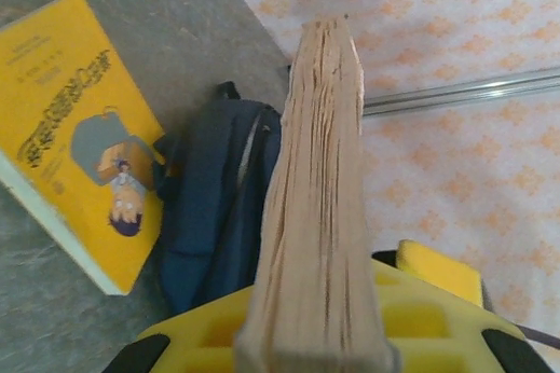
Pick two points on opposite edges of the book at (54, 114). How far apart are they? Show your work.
True span ≈ 21.1 cm
Edge pixels: (3, 28), (143, 264)
Span in pixels = √((143 − 3)² + (264 − 28)²) = 274 px
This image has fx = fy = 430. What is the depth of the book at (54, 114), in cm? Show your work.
Distance from the camera = focal length × true span / span in pixels = 430 × 21.1 / 274 = 33.1 cm
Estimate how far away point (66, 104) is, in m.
0.317
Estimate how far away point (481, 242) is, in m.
0.762
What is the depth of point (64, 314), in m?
0.308
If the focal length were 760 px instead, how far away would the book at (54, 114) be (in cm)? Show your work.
Distance from the camera = focal length × true span / span in pixels = 760 × 21.1 / 274 = 58.5 cm
